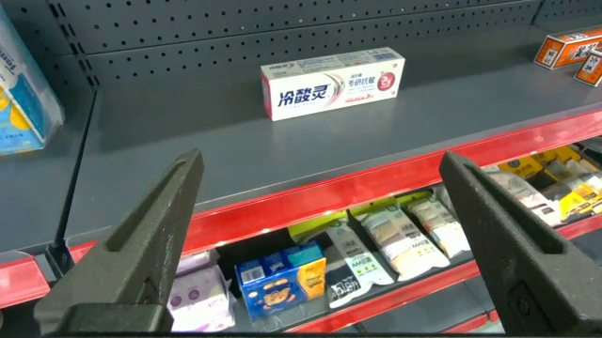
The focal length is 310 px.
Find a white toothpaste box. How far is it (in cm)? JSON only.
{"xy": [331, 84], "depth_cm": 40.6}
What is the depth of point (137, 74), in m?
0.50
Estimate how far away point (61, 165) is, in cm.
36.4
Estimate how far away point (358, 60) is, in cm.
41.5
